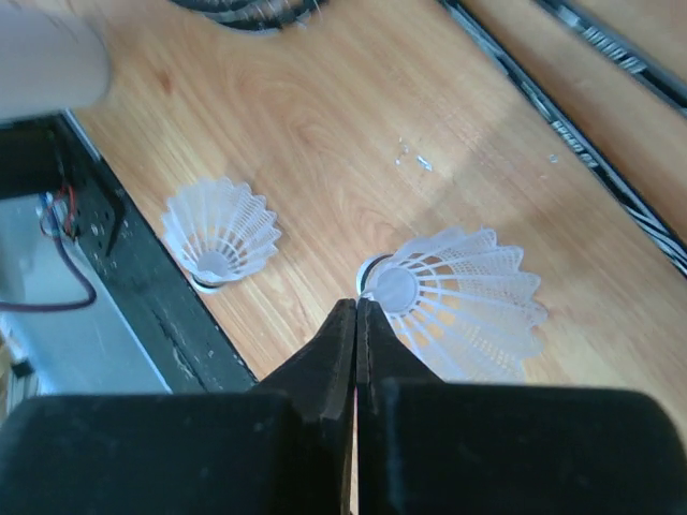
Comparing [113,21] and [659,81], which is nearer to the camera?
[659,81]

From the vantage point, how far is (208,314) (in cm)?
34.9

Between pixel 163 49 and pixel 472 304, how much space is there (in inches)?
9.73

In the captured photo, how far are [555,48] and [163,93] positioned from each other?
24.8 centimetres

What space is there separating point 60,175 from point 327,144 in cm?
30.0

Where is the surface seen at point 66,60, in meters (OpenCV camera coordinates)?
(-0.188, -0.134, 0.314)

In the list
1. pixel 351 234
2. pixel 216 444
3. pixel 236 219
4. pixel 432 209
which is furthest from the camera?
pixel 236 219

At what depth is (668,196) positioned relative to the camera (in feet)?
0.473

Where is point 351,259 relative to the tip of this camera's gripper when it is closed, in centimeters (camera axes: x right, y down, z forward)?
(0.6, -1.6, 9.2)

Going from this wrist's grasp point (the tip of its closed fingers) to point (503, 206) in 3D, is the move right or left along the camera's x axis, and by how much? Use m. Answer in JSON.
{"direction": "right", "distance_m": 0.065}

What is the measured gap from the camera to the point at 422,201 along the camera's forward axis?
8.02 inches

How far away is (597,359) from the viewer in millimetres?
174

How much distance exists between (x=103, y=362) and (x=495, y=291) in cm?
48.1

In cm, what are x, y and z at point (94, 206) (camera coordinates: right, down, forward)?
(-21.5, -4.4, 40.3)

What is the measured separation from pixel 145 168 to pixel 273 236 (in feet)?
0.476

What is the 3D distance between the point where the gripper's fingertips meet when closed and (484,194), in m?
0.081

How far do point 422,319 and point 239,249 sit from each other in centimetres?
11.7

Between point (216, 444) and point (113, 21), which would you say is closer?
point (216, 444)

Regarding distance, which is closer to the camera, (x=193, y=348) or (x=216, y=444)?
(x=216, y=444)

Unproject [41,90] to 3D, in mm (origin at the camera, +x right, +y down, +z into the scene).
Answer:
(-199, -110, 306)

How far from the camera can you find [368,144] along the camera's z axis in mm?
214

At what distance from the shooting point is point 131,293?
41.9 cm

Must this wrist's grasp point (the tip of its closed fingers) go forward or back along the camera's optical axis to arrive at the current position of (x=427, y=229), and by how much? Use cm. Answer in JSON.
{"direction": "forward", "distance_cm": 5.7}

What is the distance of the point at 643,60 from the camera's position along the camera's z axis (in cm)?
13.5

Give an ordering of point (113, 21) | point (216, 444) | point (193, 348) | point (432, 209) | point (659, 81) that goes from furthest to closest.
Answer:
point (193, 348) → point (113, 21) → point (432, 209) → point (659, 81) → point (216, 444)

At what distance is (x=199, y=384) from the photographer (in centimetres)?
38.0

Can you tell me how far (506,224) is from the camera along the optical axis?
18.2cm
